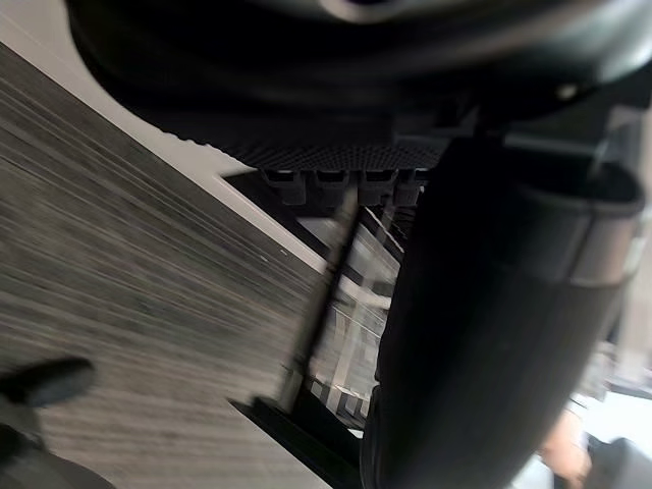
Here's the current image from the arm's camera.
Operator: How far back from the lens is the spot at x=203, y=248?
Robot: That's 30.7 in.
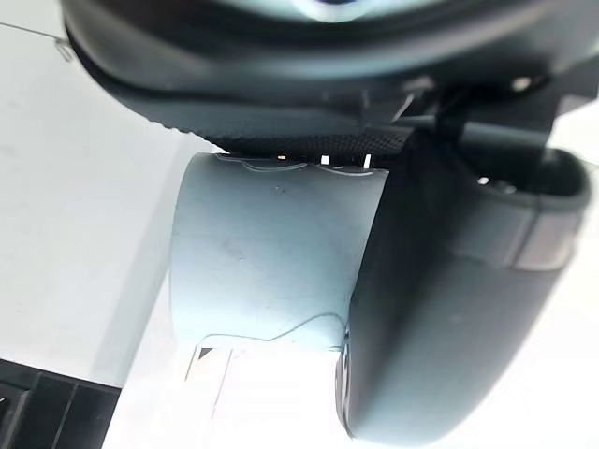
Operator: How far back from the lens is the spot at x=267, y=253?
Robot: That's 3.0 in.
